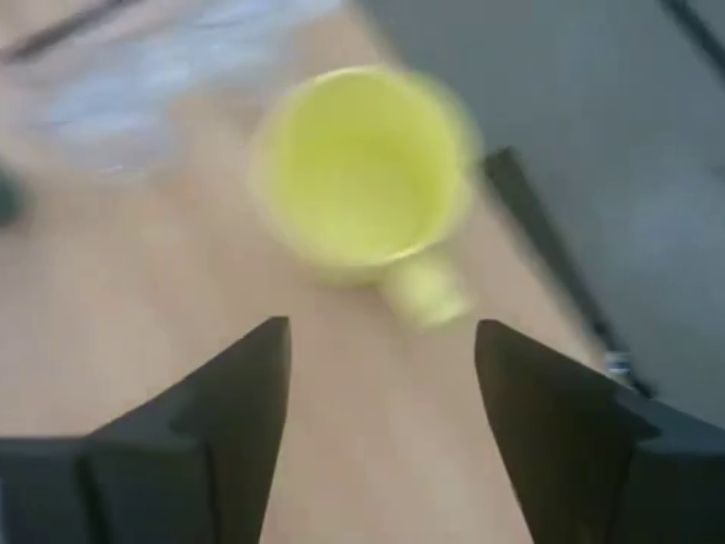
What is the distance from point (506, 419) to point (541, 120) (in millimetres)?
1329

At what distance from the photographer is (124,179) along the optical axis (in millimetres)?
432

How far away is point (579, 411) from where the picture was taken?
0.072 meters

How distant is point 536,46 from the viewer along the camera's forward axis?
132.3 centimetres

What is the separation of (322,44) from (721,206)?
1.245m

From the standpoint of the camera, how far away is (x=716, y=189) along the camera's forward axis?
4.210 ft

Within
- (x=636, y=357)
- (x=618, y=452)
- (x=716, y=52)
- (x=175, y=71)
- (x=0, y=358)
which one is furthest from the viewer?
(x=716, y=52)

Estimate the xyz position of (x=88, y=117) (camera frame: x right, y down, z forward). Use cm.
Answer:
(-25.2, -14.2, 43.8)

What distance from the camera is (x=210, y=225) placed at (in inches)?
16.99

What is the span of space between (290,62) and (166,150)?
14.2cm

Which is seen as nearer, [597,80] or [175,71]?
[175,71]

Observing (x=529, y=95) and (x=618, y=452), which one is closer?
(x=618, y=452)

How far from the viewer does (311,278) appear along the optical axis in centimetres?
43.2

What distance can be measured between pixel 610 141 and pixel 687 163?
0.206m

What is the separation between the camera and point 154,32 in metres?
0.457

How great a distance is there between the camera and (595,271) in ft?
3.991

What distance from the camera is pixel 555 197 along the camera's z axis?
1.243 metres

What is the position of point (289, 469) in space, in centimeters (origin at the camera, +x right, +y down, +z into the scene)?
(-6.2, 16.5, 40.8)

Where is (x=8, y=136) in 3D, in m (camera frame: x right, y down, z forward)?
(-0.323, -0.123, 0.429)

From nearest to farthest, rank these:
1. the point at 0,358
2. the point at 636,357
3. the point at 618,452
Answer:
the point at 618,452 → the point at 0,358 → the point at 636,357

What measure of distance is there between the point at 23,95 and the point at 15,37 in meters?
0.061

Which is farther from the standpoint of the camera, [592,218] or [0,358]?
[592,218]

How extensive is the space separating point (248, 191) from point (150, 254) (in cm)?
10.3
